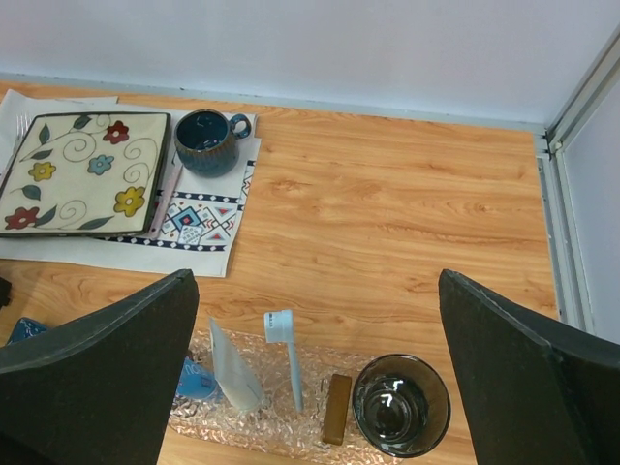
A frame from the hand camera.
how far is pixel column 214, row 204 from pixel column 537, row 61 in real life
[A] 49 cm
[B] 157 cm
[C] 88 cm
[D] 281 cm
[A]
how far is pixel column 314, row 407 from pixel column 238, row 43 in real life
[A] 51 cm
[B] 25 cm
[A]
how far is pixel column 275, row 406 from pixel column 83, row 121 in real life
[A] 28 cm
[B] 15 cm
[C] 8 cm
[D] 51 cm
[D]
Estimate how far from the lens pixel column 535, row 356 is.
[A] 12 cm
[B] 8 cm
[B]
